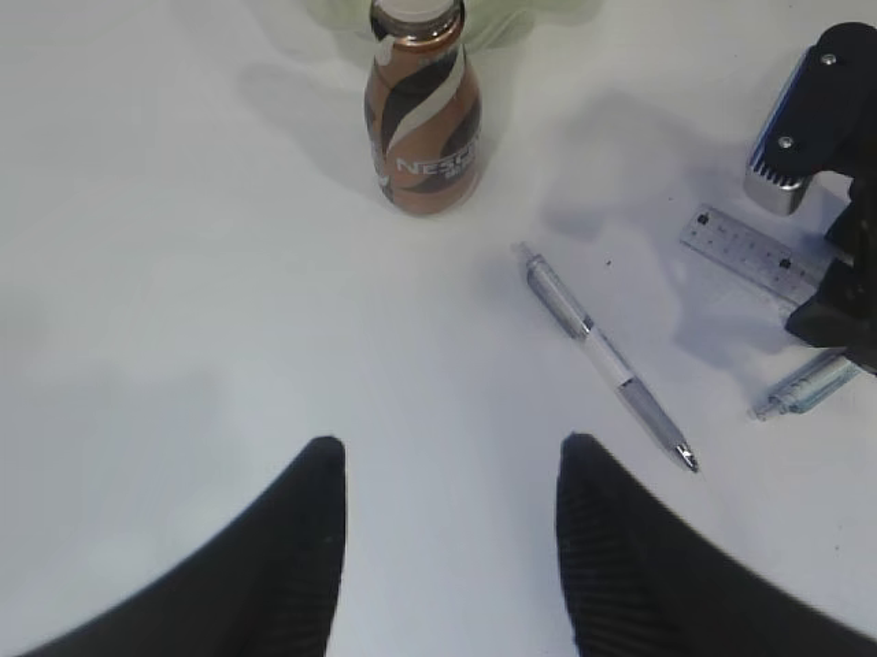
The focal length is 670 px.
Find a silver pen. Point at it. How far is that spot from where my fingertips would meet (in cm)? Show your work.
Where the fingertips would meet: at (452, 483), depth ~ 12.0 cm
Silver pen: at (543, 281), depth ~ 36.8 cm
Ahead = object depth - fingertip depth = 36.8 - 12.0 = 24.8 cm
Right of the fingertips ~ 5.4 cm
Down from the fingertips ~ -4.5 cm
Straight-line distance = sqrt(ahead**2 + right**2 + down**2) = sqrt(24.8**2 + 5.4**2 + (-4.5)**2) = 25.8 cm
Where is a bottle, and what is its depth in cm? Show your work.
Position in the image: (421, 95)
Edges: (365, 107), (480, 107)
Span in the image = 480 - 365 = 115 px
Real span ~ 5.3 cm
Distance = focal length * real span / span in the image = 670 * 5.3 / 115 = 30.9 cm
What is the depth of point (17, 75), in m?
0.418
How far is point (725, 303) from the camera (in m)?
0.372
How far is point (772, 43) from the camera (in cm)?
42.2
